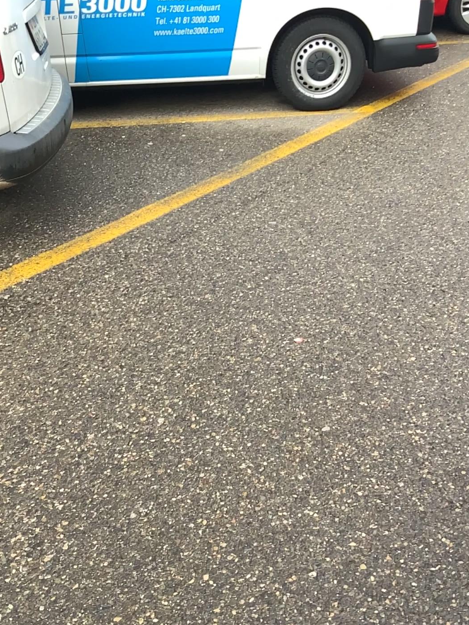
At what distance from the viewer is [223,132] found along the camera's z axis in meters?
4.83

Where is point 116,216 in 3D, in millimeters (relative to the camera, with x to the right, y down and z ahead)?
(-606, -493, 3675)

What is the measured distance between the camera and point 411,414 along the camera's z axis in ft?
7.49

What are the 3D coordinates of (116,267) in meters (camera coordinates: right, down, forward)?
(-0.53, -0.21, 3.22)

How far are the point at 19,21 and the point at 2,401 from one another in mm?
1629

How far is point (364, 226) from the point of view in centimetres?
351

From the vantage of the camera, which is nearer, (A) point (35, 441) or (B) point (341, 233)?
(A) point (35, 441)

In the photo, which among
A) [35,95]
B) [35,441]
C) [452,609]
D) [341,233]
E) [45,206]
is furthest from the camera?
[45,206]

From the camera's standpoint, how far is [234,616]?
1.67 meters

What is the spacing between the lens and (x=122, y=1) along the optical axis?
185 inches

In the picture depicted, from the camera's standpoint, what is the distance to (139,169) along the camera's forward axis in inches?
167

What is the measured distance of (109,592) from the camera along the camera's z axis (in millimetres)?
1742

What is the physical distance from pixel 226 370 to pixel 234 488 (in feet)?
1.89

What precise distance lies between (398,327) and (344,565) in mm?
1164

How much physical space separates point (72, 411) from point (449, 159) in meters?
2.93

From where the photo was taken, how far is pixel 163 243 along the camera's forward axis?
3.40 meters

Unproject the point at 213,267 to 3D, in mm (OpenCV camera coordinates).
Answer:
(-92, -204, 3189)

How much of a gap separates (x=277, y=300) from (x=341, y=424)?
2.64 ft

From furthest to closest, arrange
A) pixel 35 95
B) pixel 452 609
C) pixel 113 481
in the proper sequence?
pixel 35 95 → pixel 113 481 → pixel 452 609

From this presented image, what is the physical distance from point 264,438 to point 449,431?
573 mm

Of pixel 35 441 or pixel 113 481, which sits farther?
pixel 35 441

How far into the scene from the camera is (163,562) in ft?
5.94
